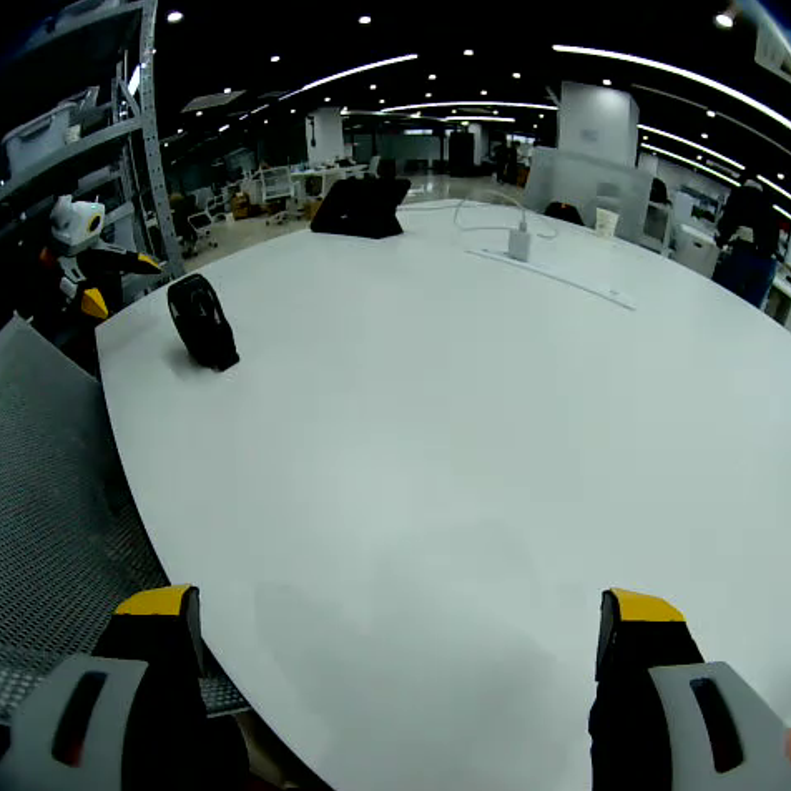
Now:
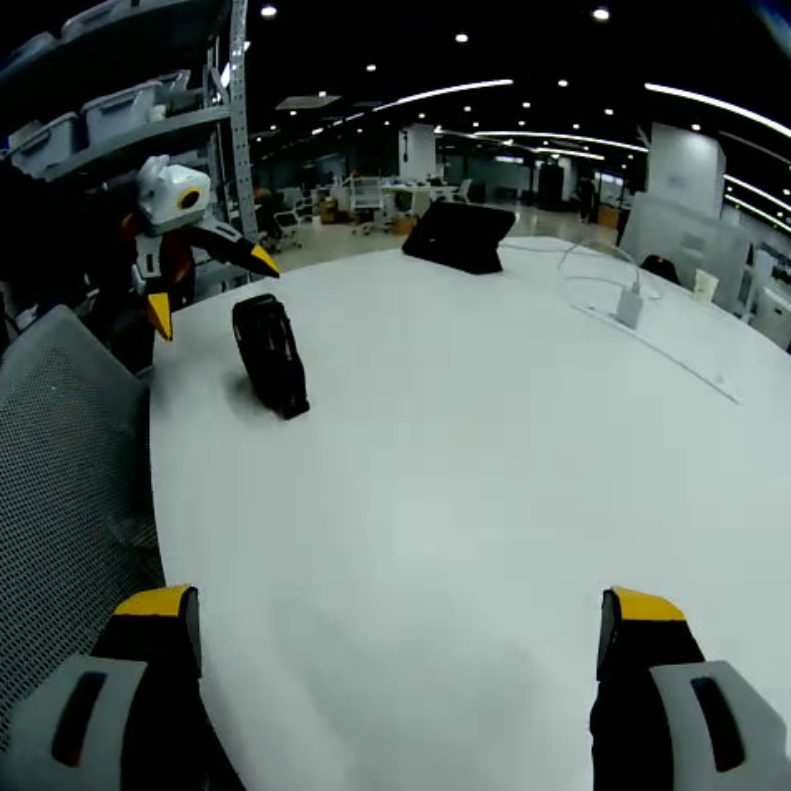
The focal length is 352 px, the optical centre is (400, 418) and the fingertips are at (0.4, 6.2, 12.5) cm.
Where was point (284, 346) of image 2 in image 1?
[214, 312]
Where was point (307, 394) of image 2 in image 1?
[236, 348]
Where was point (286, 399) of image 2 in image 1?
[220, 355]
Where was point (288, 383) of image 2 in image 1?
[219, 342]
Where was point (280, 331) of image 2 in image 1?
[209, 300]
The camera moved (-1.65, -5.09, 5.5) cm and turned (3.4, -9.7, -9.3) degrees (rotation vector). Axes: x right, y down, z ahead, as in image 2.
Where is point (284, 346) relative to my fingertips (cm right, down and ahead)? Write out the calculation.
Same point in image 1: (214, 312)
Lens distortion: too large to triangulate
Depth by eye ~ 28.2 cm
Right of the camera ~ -9.8 cm
Down from the camera ~ -6.1 cm
Offset = (right, down, depth) - fingertips = (-9.8, -6.1, 28.2) - (0.4, 6.2, 12.5) = (-10.2, -12.3, 15.7) cm
Between the fingers? no
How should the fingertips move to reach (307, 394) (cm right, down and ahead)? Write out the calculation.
Same point in image 1: (236, 348)
Lens distortion: too large to triangulate
Depth by eye ~ 29.3 cm
Right of the camera ~ -8.0 cm
Down from the camera ~ -2.0 cm
Offset = (right, down, depth) - fingertips = (-8.0, -2.0, 29.3) - (0.4, 6.2, 12.5) = (-8.4, -8.2, 16.8) cm
Between the fingers? no
